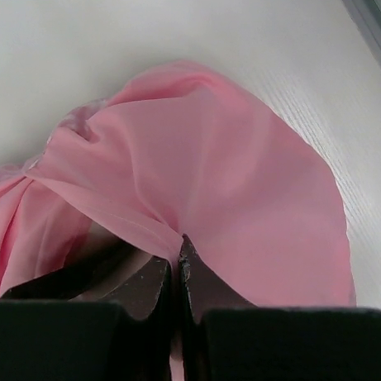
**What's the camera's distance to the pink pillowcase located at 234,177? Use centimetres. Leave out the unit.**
21.9

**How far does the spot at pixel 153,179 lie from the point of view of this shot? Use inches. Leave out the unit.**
7.9

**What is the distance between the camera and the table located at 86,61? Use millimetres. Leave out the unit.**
306

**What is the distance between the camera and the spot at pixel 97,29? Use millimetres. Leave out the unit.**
300

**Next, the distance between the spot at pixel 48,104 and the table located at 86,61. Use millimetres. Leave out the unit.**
58

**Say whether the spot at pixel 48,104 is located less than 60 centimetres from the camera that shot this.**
Yes.

